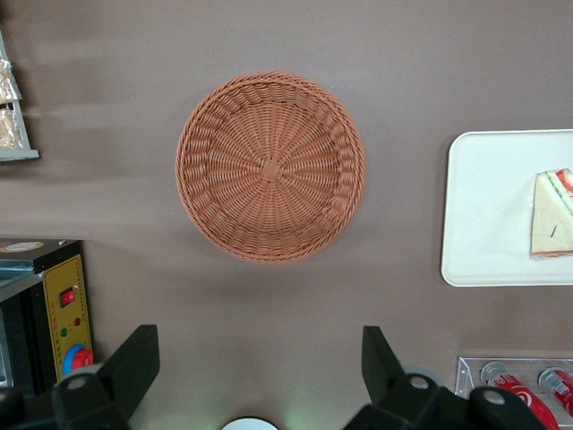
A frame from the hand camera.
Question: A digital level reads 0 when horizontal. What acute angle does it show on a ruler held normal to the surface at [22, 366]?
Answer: 90 deg

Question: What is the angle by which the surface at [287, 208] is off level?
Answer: 1 deg

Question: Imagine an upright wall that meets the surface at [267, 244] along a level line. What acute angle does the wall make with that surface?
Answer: 40 deg

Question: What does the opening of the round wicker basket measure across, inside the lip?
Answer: 274 mm

